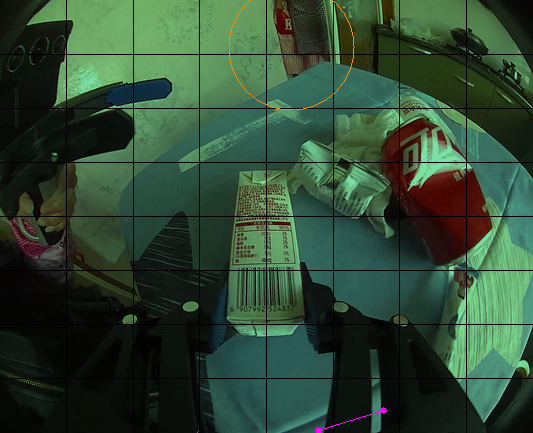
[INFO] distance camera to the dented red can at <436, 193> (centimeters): 10.4
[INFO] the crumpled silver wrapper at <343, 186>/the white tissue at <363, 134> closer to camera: crumpled silver wrapper
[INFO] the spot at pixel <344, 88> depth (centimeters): 31.0
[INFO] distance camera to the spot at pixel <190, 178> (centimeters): 25.1
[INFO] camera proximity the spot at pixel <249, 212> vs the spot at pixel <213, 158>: spot at pixel <249, 212>
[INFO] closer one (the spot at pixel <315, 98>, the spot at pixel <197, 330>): spot at pixel <197, 330>
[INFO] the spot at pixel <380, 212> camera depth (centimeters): 14.2
